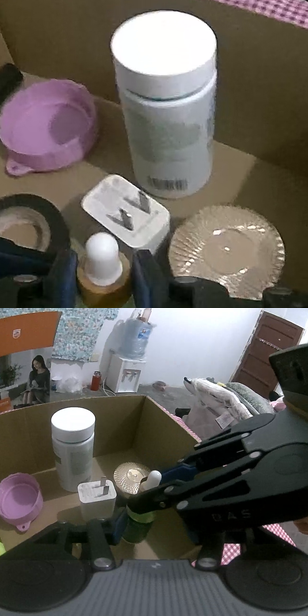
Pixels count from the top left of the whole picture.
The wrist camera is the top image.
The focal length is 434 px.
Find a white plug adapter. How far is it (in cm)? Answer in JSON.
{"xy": [126, 213], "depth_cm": 22.5}
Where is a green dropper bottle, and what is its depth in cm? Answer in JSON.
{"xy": [104, 302], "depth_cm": 13.0}
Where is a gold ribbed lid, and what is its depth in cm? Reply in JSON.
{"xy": [227, 253], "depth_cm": 20.8}
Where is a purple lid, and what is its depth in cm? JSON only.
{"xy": [51, 129], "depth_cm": 32.3}
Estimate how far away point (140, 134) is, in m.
0.239
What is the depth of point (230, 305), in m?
0.086
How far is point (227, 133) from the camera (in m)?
0.289
